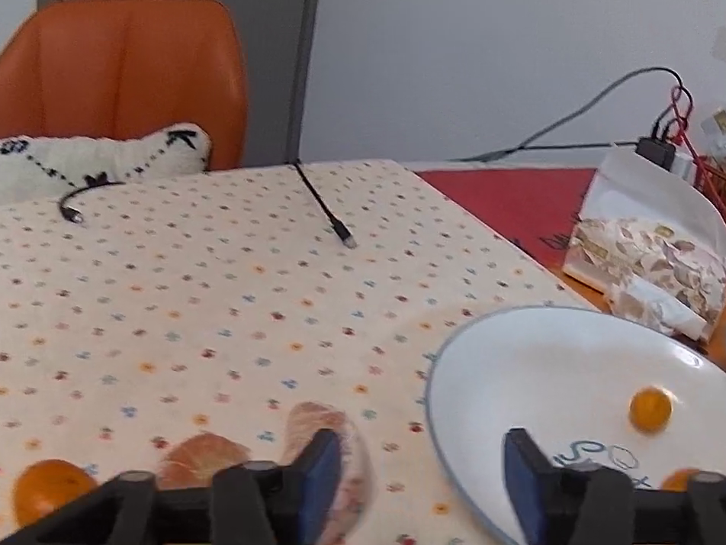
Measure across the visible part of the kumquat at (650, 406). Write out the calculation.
Physical size ≈ 2.7 cm
Opposite edges: (642, 433), (657, 388)
Size in pixels = √((657 - 642)² + (433 - 388)²) = 47 px
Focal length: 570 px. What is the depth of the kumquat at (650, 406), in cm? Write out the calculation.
Depth = focal length · physical size / size in pixels = 570 · 2.7 / 47 = 32.7 cm
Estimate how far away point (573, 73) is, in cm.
96.6
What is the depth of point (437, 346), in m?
0.355
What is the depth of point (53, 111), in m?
0.736
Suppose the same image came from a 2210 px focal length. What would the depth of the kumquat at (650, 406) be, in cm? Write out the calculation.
Depth = focal length · physical size / size in pixels = 2210 · 2.7 / 47 = 127.0 cm
